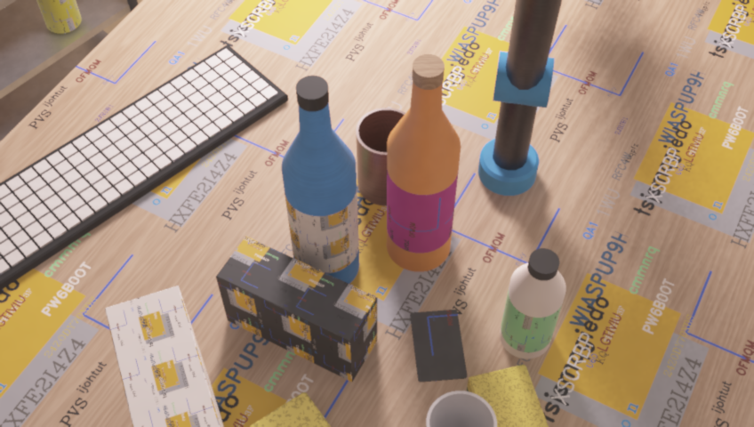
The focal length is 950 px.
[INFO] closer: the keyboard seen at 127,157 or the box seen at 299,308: box
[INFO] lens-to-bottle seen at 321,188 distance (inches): 37.1
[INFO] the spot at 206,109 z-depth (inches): 48.8
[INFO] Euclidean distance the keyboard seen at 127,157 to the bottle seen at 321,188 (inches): 14.4
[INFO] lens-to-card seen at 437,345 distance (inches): 41.6
